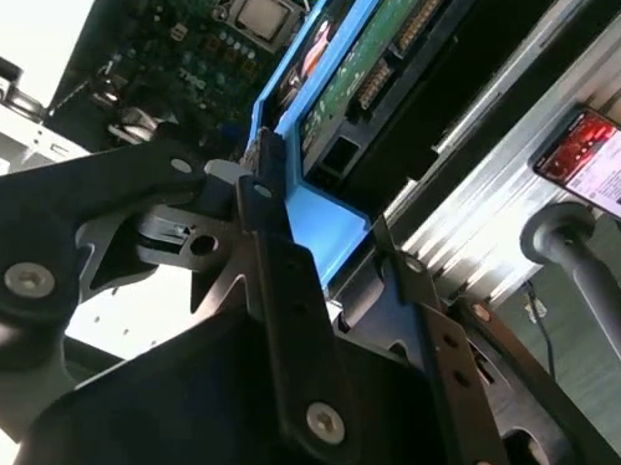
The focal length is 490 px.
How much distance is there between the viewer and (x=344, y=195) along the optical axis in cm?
13.0

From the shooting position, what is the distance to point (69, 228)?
0.077 metres

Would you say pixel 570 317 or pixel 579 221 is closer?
pixel 579 221

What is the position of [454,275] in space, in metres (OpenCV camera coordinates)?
(0.172, 0.051, 0.605)

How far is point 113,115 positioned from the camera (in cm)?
37.5

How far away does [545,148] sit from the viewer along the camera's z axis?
1.650 ft

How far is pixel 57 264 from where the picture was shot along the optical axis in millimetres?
70

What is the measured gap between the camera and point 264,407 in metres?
0.068

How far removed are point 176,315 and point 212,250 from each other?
1.794 ft

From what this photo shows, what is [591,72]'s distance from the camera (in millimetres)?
478

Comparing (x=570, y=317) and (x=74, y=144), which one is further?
(x=570, y=317)

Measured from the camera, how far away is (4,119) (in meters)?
0.300

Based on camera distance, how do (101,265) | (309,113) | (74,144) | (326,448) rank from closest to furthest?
1. (326,448)
2. (101,265)
3. (309,113)
4. (74,144)

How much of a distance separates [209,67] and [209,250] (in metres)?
0.371

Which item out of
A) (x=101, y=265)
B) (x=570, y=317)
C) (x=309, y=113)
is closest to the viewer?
(x=101, y=265)

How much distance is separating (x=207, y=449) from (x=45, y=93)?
31.3 cm

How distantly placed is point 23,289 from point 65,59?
28.2 centimetres

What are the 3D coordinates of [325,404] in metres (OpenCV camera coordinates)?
(0.002, 0.024, 0.068)

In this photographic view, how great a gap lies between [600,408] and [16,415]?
249.8 cm

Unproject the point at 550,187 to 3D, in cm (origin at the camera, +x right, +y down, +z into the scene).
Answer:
(25.7, -4.9, 54.2)

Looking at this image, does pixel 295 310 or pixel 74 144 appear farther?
pixel 74 144

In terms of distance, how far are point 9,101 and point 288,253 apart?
296mm

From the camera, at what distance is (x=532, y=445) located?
0.099 metres
